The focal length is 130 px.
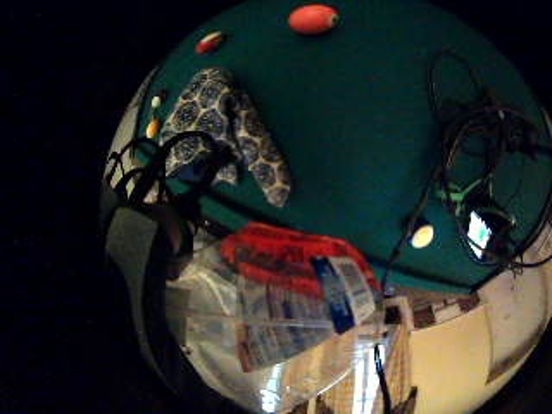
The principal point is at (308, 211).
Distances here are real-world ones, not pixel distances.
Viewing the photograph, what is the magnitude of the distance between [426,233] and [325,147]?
217 mm

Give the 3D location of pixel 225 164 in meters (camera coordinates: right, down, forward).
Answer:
(-0.128, -0.071, 0.168)

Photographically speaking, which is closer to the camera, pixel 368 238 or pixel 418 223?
pixel 418 223

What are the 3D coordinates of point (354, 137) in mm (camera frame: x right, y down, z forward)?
(61, -102, 157)

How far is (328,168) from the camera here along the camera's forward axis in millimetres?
192

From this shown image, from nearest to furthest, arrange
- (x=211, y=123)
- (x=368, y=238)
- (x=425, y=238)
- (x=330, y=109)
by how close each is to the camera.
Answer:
(x=211, y=123)
(x=330, y=109)
(x=425, y=238)
(x=368, y=238)

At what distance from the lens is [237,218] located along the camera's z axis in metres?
0.254

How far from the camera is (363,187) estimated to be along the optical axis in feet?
0.648

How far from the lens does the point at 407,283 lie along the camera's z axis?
0.934 ft

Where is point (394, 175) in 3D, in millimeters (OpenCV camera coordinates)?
(130, -56, 173)

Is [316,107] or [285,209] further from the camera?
[285,209]

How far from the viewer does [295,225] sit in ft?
0.918

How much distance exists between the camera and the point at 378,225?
233 millimetres

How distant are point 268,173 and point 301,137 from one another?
7.0cm

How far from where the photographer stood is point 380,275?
269 mm

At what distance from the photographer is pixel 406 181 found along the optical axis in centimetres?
17.4

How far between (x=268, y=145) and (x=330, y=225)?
0.595 ft

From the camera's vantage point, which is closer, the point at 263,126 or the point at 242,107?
the point at 242,107

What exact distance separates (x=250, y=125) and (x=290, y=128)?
2.25 inches

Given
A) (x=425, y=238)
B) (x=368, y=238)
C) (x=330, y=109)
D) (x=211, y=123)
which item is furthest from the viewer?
(x=368, y=238)

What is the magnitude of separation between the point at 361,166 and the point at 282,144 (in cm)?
12.4

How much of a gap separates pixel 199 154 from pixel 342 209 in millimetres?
241

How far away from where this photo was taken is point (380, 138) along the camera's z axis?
149 millimetres
